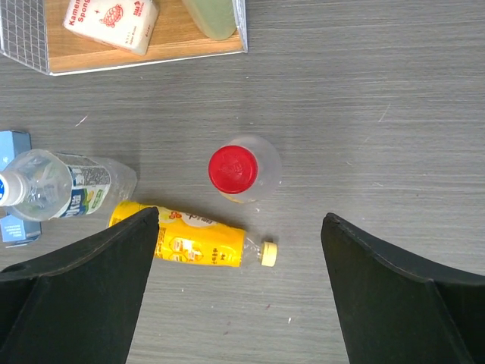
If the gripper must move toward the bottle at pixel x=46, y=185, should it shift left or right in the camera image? left
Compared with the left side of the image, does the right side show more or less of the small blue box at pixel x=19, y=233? less
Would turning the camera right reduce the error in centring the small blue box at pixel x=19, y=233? no
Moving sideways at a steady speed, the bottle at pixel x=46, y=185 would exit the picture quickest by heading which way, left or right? left
